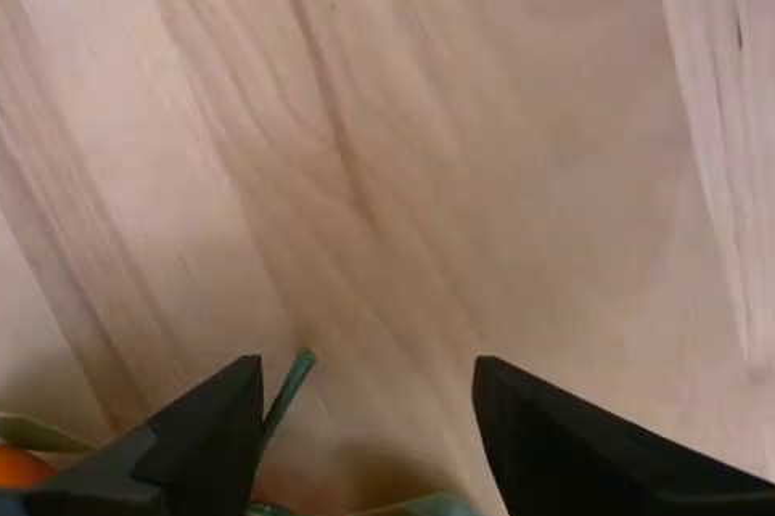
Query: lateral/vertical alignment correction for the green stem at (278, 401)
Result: left: 1.9 cm / down: 0.6 cm
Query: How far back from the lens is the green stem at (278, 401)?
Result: approx. 11.6 cm
